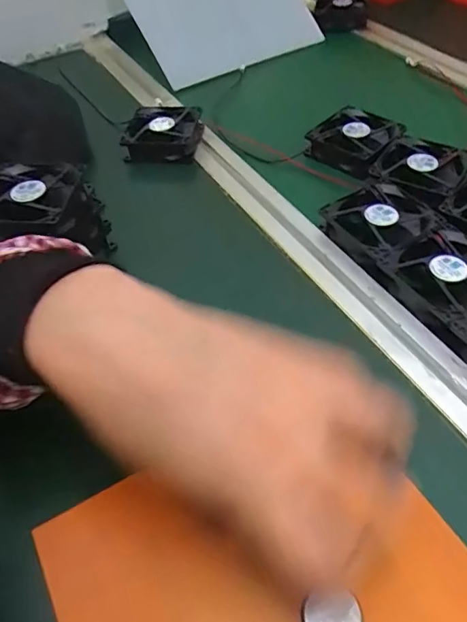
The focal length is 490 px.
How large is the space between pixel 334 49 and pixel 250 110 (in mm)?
150

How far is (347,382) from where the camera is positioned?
0.668ft

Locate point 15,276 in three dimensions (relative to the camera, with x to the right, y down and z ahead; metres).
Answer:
(-0.100, -0.016, 0.227)

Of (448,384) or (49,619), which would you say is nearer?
(49,619)

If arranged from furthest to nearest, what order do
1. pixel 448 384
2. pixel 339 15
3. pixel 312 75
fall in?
pixel 339 15 > pixel 312 75 > pixel 448 384

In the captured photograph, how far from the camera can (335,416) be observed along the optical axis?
195 mm

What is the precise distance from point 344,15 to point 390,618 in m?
0.802

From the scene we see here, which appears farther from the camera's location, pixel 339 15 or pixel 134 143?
pixel 339 15

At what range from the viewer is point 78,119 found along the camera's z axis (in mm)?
548

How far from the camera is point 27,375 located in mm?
240

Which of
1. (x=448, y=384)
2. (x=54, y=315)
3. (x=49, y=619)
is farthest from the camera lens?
(x=448, y=384)

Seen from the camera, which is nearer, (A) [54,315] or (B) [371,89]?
(A) [54,315]

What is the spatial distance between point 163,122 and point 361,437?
46.7 cm

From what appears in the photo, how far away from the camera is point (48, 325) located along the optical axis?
0.187m

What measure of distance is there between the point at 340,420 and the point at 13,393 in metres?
0.174

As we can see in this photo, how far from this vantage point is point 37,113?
552 millimetres

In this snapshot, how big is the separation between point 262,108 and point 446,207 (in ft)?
0.973

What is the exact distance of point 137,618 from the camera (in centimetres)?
25.4

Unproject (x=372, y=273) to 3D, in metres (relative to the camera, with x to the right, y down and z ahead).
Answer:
(0.117, -0.031, 0.416)

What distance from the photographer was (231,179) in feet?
1.694

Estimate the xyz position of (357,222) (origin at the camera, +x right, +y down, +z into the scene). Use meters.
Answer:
(0.114, -0.082, 0.455)

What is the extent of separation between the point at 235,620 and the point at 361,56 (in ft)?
2.159

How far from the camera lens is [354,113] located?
55.3cm
